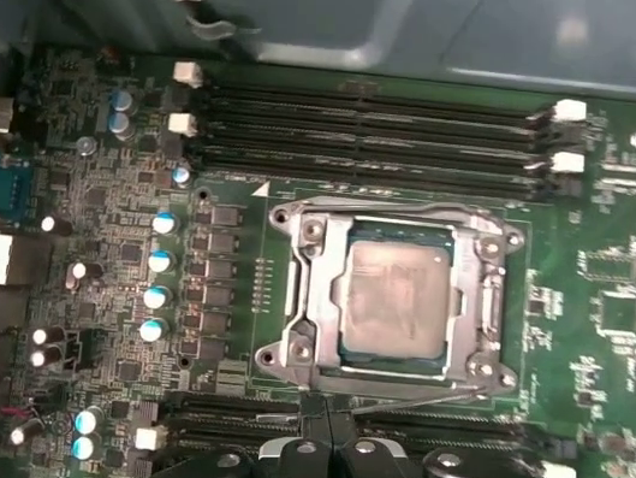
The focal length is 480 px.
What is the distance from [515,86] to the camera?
199mm

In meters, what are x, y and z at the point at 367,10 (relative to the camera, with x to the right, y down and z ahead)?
(0.017, -0.078, 0.162)

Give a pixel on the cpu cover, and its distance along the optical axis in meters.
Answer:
(315, 300), 0.184 meters

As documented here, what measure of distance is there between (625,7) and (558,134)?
5.1cm

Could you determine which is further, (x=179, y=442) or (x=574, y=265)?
(x=574, y=265)

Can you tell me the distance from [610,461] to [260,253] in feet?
0.524

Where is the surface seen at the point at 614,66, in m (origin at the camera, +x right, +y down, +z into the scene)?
(0.111, -0.064, 0.181)

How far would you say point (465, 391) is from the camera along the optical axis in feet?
0.617

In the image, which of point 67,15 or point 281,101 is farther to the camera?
point 281,101

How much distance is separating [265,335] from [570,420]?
125 millimetres

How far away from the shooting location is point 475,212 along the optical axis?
19.3 cm

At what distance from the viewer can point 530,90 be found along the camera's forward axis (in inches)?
7.92

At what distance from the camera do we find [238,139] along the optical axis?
19.0 centimetres

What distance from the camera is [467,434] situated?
0.187 m

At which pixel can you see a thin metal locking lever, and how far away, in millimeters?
(414, 403), 187 millimeters

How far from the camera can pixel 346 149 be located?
19.4cm

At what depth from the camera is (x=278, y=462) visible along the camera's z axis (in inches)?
4.18

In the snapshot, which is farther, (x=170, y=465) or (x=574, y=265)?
(x=574, y=265)

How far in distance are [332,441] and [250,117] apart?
12.5 centimetres
